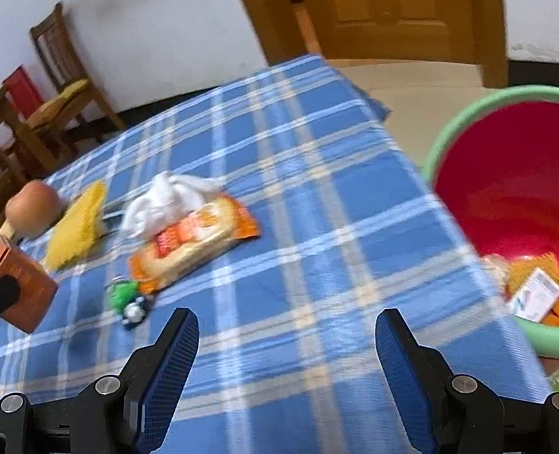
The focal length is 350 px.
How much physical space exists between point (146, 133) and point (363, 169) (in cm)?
31.8

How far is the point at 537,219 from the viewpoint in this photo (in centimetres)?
35.9

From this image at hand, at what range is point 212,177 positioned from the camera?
31.7 centimetres

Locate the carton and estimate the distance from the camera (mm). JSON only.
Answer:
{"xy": [36, 298], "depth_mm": 191}

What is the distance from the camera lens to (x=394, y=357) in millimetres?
95

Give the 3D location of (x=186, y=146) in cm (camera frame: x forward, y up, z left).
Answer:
(37.6, 8.9, 10.3)

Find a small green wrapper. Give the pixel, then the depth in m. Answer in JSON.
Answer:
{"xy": [124, 294], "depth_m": 0.233}

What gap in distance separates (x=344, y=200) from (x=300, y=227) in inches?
1.42

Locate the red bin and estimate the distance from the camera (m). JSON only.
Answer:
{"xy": [554, 197], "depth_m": 0.321}

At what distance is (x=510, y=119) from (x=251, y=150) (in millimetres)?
255

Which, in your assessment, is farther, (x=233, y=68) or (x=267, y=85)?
(x=233, y=68)

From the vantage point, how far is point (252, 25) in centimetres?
126.5

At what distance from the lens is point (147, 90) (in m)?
1.73

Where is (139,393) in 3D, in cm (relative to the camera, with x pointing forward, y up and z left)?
(7.3, -4.0, 3.3)

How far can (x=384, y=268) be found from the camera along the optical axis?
0.649ft

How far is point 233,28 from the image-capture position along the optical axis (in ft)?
4.31

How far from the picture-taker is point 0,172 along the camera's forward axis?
0.95m

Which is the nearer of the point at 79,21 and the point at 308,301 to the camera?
the point at 308,301

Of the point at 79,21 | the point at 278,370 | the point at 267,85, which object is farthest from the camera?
the point at 79,21

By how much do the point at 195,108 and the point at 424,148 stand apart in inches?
33.19
